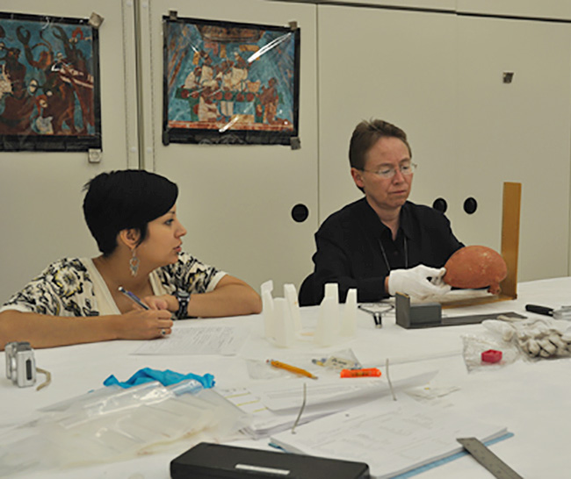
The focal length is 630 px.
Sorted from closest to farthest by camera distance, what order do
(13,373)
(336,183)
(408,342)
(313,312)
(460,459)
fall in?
(460,459) < (13,373) < (408,342) < (313,312) < (336,183)

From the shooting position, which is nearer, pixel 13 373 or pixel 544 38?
pixel 13 373

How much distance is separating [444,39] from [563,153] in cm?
92

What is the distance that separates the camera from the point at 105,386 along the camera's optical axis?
1134 mm

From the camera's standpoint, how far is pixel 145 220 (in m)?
1.80

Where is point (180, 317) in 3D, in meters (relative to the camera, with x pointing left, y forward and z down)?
(0.30, 1.79, 0.22)

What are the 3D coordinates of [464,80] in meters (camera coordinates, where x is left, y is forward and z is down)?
(-0.87, 3.06, -0.78)

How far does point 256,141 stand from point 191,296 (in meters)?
1.15

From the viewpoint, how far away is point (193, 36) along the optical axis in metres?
2.61

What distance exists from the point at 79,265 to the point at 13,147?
898 mm

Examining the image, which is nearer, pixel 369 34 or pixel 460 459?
pixel 460 459

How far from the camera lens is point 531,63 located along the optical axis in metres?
3.20

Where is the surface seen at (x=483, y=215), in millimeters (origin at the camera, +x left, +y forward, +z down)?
(-993, 3152, -121)

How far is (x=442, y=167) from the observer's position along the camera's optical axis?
3.06 m

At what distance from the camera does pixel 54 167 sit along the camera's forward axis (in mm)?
2490

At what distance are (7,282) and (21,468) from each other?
1791mm

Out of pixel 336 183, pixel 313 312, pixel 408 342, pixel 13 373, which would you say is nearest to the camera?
pixel 13 373

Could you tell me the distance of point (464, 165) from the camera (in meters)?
3.10

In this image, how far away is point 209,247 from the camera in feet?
8.98

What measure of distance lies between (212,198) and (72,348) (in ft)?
4.38

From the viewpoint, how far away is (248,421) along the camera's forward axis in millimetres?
970

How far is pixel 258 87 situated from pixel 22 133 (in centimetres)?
98

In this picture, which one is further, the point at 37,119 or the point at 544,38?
the point at 544,38
